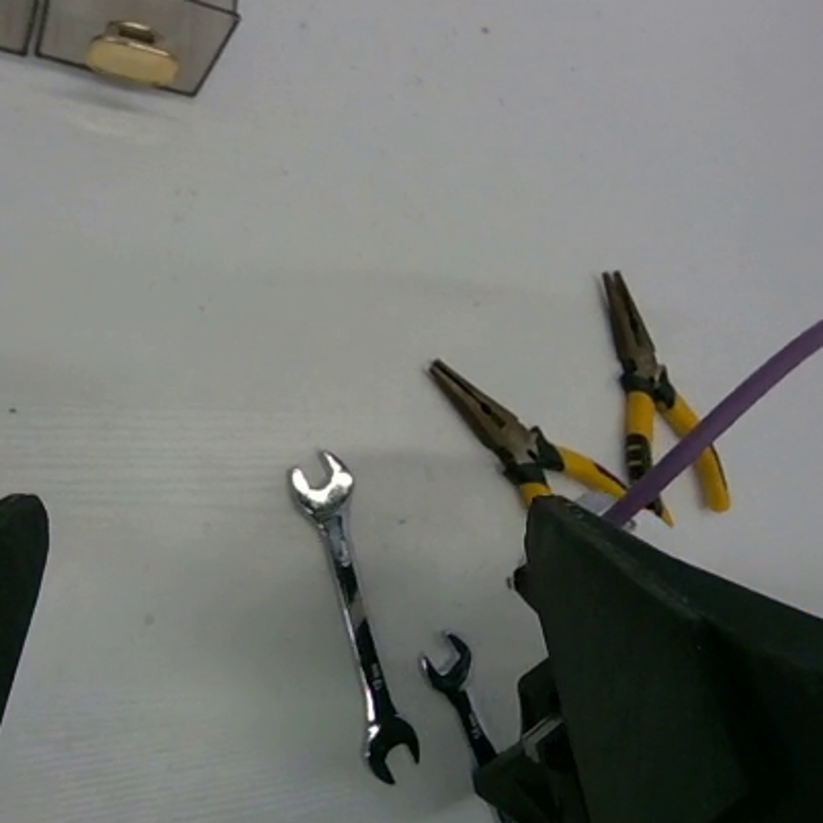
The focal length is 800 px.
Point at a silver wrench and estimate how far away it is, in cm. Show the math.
Position in the image: (324, 502)
Endpoints: (322, 486), (395, 747)
Size in pixels = √((395 - 322)² + (747 - 486)²) = 271 px
Physical size ≈ 12.7 cm
Distance = focal length × physical size / size in pixels = 800 × 12.7 / 271 = 37.5 cm
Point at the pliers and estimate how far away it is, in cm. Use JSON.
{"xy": [647, 385], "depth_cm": 47.7}
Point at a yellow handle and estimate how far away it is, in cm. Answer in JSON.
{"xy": [711, 482], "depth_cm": 48.8}
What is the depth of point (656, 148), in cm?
53.9
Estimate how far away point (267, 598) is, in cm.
36.6
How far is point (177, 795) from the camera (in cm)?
33.3
